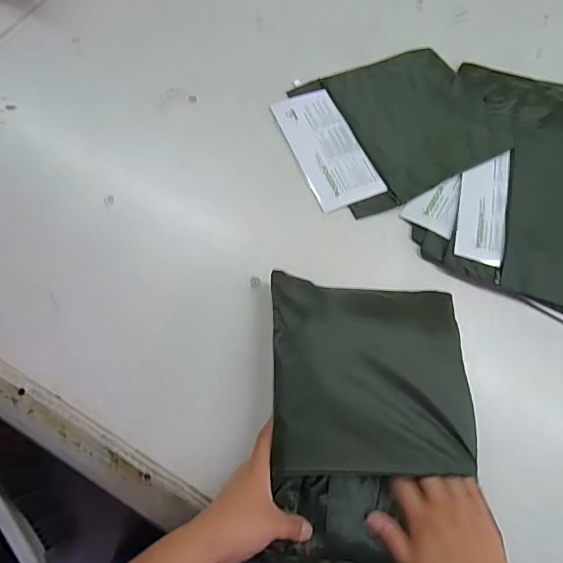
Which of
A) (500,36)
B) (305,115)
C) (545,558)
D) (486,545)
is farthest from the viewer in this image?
(500,36)

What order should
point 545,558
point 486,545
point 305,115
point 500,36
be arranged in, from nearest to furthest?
point 486,545 → point 545,558 → point 305,115 → point 500,36

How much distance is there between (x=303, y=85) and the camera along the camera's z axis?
67.6 cm

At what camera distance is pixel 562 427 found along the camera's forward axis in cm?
57.4

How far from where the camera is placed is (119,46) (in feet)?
2.245

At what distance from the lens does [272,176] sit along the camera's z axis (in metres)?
0.623

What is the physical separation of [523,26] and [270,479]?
3.004ft

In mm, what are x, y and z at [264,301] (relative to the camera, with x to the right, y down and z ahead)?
(-23, 22, 569)

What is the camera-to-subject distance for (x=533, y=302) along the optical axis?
59.2 centimetres

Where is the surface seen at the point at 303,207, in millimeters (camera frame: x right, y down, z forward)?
(32, -113, 614)

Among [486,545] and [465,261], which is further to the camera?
[465,261]

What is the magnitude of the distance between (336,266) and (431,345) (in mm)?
157

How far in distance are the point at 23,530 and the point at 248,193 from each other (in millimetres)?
769

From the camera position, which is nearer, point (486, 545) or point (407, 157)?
point (486, 545)

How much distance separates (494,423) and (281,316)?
31.3 cm

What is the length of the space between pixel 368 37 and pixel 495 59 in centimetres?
25.4

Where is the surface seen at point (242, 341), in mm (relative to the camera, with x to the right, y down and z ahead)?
(-50, 72, 556)

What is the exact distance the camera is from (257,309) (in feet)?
1.856

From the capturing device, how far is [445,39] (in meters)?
0.747

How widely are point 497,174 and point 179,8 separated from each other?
2.103 feet

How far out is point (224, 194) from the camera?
61.0 centimetres

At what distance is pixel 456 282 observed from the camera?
59.4cm

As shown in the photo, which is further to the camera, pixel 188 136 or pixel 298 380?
pixel 188 136
